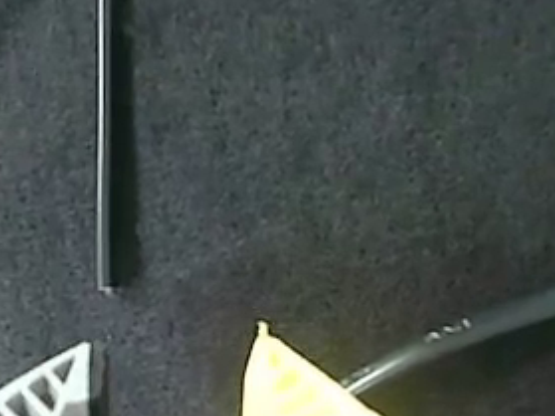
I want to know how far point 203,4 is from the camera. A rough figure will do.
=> 15 cm
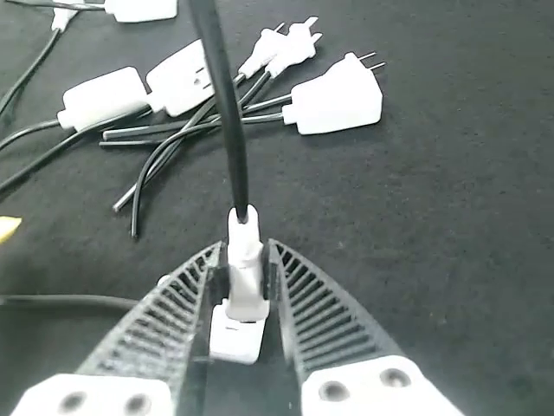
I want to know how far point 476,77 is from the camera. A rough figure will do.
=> 24 cm
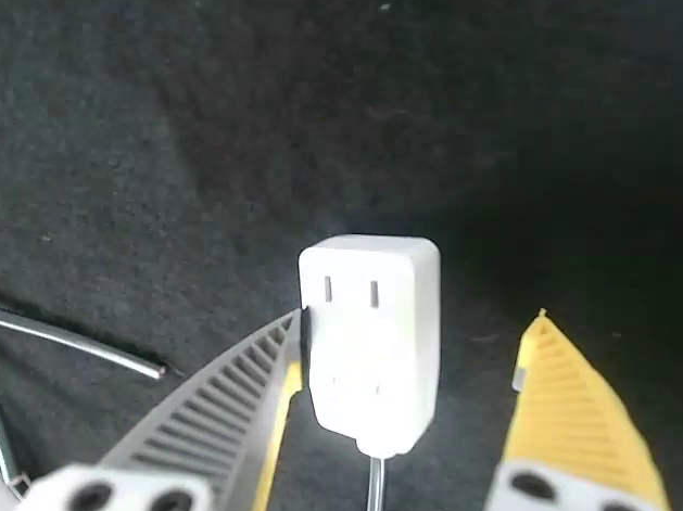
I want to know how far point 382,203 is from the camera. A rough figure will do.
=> 13 cm
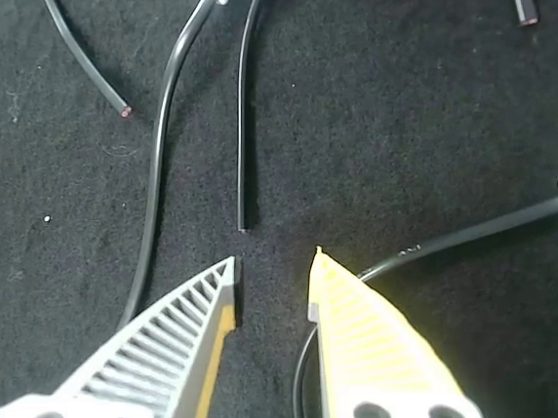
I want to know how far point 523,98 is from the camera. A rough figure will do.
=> 13 cm
